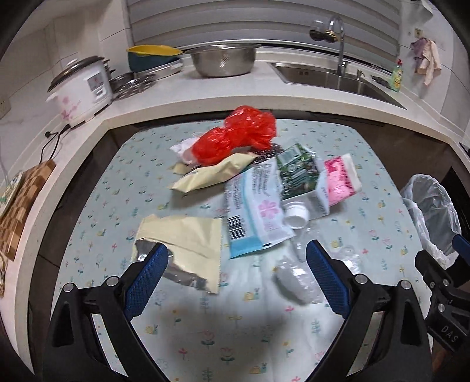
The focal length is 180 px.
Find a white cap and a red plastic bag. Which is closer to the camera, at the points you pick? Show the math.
White cap: pixel (297, 216), depth: about 18.9 cm
Red plastic bag: pixel (238, 132), depth: about 27.1 cm
Comparison: 18.9 < 27.1
Closer: white cap
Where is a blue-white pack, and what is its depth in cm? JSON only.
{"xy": [256, 212], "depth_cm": 20.8}
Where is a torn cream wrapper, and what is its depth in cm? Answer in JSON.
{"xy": [188, 244], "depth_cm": 19.6}
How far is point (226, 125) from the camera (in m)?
0.27
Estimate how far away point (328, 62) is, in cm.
71.5
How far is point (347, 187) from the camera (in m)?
0.20
